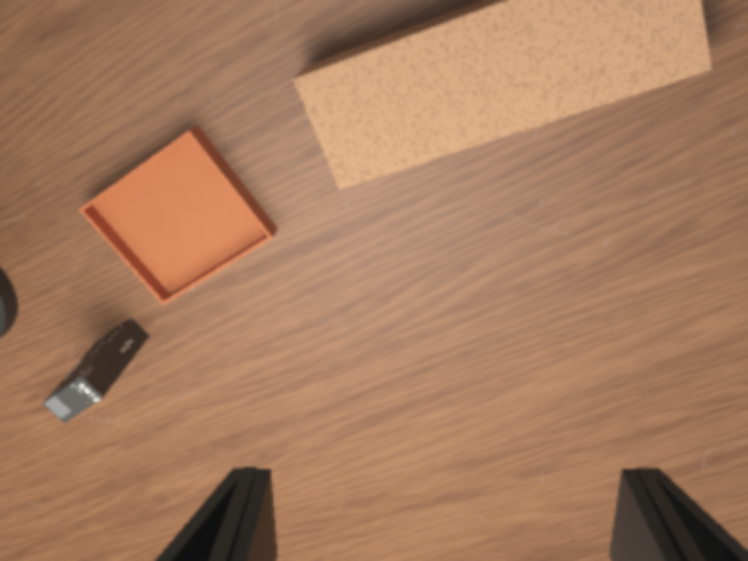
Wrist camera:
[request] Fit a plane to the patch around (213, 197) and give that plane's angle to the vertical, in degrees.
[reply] Approx. 90°
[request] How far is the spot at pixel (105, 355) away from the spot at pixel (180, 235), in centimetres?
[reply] Approx. 9.8 centimeters
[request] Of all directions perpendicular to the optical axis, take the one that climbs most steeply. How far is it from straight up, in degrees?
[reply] Approx. 61°
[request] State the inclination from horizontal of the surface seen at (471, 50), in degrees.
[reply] Approx. 0°
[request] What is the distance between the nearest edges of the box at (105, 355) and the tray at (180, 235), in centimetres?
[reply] Approx. 4.0 centimeters
